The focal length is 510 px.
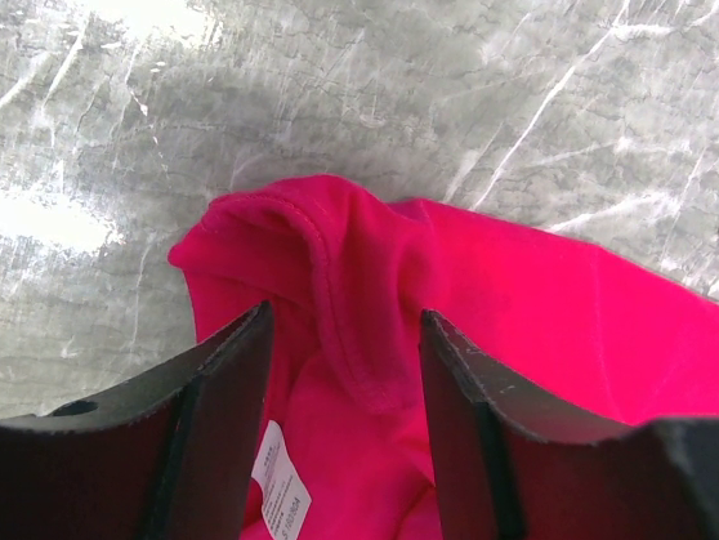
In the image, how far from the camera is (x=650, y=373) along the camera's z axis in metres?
0.242

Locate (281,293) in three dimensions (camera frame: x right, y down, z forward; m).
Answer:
(-0.026, 0.008, 0.169)

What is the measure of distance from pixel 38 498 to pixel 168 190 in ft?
0.384

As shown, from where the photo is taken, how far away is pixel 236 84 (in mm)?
151

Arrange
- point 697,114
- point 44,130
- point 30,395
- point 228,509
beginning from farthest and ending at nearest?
point 697,114 > point 30,395 > point 44,130 > point 228,509

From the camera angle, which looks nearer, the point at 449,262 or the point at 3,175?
the point at 3,175

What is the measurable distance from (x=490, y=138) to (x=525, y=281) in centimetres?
6.0

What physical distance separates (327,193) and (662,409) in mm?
209

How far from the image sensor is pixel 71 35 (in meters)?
0.135

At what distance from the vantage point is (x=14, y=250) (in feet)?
0.481

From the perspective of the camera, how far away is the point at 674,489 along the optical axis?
3.3cm

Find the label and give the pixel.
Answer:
(280, 491)

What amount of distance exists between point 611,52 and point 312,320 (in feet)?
0.500

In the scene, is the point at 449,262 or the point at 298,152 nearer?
the point at 298,152

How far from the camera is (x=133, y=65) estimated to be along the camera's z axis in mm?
141

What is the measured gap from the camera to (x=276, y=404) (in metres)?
0.184

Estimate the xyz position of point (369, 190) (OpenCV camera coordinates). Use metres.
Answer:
(0.003, -0.028, 0.176)

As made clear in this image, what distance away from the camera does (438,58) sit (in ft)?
0.554
